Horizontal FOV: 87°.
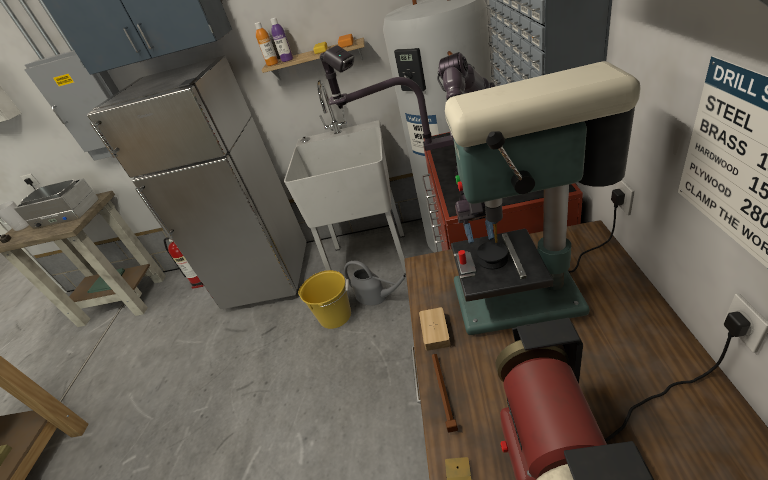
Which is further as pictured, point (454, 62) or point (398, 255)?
point (398, 255)

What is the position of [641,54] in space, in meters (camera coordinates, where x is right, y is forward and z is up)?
(0.614, 0.975, 0.442)

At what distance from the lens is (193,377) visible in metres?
2.44

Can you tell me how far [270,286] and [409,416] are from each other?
126.0cm

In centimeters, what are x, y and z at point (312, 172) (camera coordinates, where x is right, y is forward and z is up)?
(-47.7, 272.7, 45.0)

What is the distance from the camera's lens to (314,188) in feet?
7.45

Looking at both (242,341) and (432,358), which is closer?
(432,358)

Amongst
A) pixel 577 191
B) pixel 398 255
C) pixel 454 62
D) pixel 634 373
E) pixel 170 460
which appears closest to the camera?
pixel 634 373

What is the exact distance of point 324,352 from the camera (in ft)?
7.75

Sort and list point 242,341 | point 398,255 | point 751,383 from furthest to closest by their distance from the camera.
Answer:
point 398,255, point 242,341, point 751,383

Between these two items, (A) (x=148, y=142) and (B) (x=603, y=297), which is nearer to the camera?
(B) (x=603, y=297)

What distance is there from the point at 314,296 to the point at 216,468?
1.02 metres

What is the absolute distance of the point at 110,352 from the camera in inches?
109.37

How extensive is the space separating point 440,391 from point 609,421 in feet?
1.21

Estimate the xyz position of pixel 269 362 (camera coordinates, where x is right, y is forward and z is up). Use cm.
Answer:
(-67.1, 239.6, -71.8)

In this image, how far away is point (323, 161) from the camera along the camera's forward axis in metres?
2.69

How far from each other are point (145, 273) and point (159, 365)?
92.5 cm

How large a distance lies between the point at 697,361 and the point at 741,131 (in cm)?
52.4

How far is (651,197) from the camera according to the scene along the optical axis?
1.05 meters

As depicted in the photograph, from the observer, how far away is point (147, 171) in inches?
84.97

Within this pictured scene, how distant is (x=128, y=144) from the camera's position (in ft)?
6.77

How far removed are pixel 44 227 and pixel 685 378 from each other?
339.4 centimetres

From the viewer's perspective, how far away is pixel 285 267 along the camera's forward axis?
2676 mm
